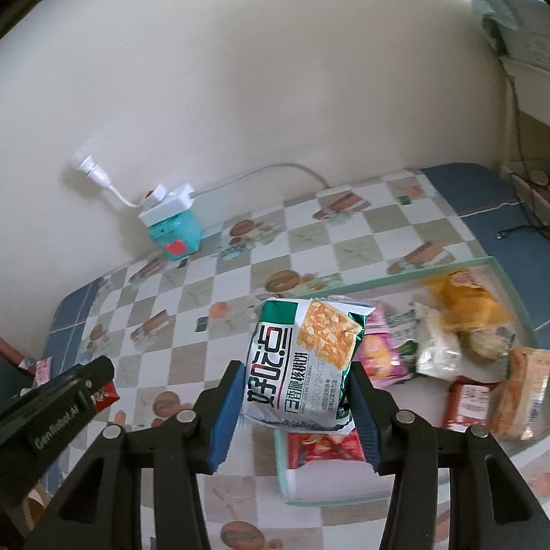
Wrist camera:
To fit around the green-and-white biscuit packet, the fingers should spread 0.049 m.
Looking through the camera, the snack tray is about 0.230 m away.
